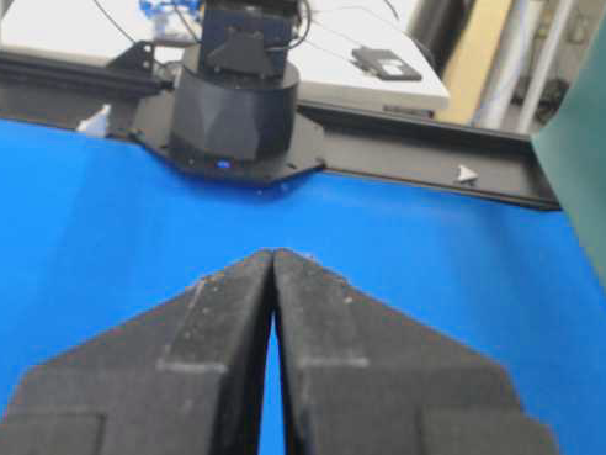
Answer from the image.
The point at (605, 328) lies at roughly 68.2 centimeters from the camera.
The estimated depth of the point at (557, 292) from the camera is 71.6 centimeters.
The estimated depth of the point at (333, 255) from the camera is 69.9 centimeters.
